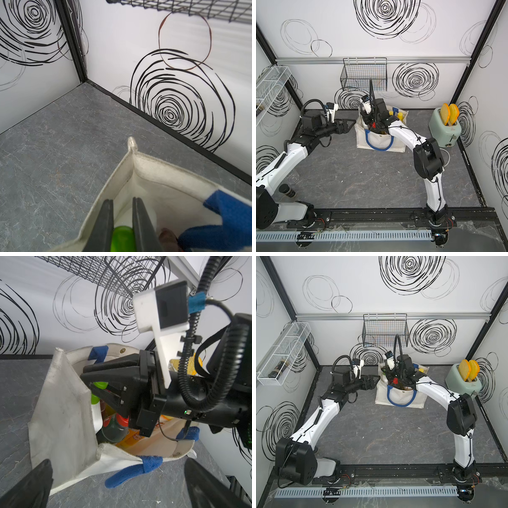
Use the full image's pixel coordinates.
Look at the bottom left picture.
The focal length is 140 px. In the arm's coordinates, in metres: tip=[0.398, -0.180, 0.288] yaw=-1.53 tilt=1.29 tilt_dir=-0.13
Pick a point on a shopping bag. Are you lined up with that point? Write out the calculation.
Shopping bag: pixel (61, 422)
Going straight down, the gripper lands at: (41, 507)
Gap right in the image ≈ -0.028 m (measured in the arm's xy plane; from this camera angle, the point appears right of the landing spot)
Gap up in the image ≈ 0.085 m
Image right, in the arm's axes = (cos(yaw), sin(yaw)) = (cos(-1.53), sin(-1.53)) = (0.041, -0.999)
Image up, in the arm's axes = (-sin(yaw), cos(yaw)) = (0.999, 0.041)
Move = gap right × image right + gap up × image up = -0.028 × (0.041, -0.999) + 0.085 × (0.999, 0.041) = (0.084, 0.031) m
Goal = tip + move = (0.398, -0.180) + (0.084, 0.031) = (0.482, -0.149) m
Length of the move = √(0.084² + 0.031²) = 0.090 m
Lined up (within 0.02 m)? 0.090 ≥ 0.02, so no
